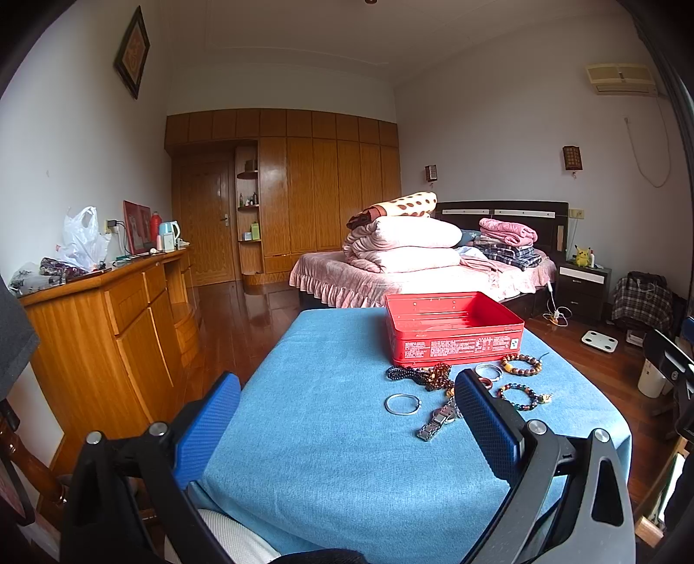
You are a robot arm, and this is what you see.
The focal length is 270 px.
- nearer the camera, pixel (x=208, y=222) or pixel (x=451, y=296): pixel (x=451, y=296)
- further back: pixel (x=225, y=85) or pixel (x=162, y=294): pixel (x=225, y=85)
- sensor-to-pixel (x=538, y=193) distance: 2.1 m
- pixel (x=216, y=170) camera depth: 3.3 m
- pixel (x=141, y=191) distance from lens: 2.0 m
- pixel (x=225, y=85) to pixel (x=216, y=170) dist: 1.3 m
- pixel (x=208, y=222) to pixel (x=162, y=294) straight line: 2.8 m
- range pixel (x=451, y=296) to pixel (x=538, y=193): 2.5 m
